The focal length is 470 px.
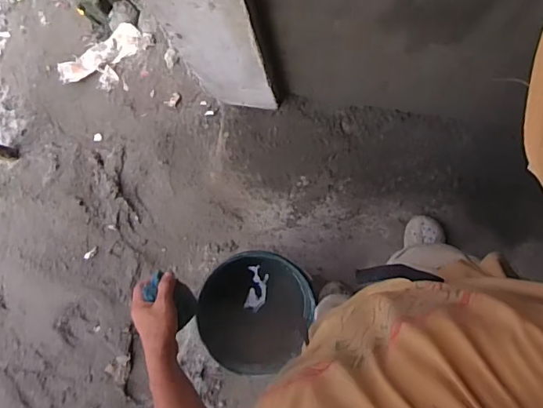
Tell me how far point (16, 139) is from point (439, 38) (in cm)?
157.9

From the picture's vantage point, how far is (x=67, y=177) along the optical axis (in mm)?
1661

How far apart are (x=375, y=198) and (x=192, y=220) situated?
0.596 meters

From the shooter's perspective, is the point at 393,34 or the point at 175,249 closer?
the point at 393,34

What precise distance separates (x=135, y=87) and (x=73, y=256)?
26.62 inches

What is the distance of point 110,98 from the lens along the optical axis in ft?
5.893

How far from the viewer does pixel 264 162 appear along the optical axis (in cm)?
152.3

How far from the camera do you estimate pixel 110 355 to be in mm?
1476

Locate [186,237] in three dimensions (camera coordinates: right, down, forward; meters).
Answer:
(-0.275, 0.108, 1.544)

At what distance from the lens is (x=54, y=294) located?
1.508 meters

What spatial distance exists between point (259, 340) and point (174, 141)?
0.733 metres

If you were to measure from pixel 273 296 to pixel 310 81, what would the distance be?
684 mm

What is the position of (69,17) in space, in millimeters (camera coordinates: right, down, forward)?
(-831, -765, 1950)

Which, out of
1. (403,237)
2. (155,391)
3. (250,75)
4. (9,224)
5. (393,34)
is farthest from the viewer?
(9,224)

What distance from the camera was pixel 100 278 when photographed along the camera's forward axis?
1508 millimetres

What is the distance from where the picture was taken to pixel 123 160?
5.446 feet

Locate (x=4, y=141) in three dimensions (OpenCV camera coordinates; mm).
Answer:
(-1039, -242, 1845)

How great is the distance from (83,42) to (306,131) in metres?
1.028

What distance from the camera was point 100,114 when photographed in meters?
1.784

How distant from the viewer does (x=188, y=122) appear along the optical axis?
1.672m

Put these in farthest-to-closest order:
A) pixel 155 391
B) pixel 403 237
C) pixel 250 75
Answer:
pixel 403 237 > pixel 250 75 > pixel 155 391

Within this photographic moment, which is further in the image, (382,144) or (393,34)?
(382,144)

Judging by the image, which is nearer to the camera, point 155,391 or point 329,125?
point 155,391
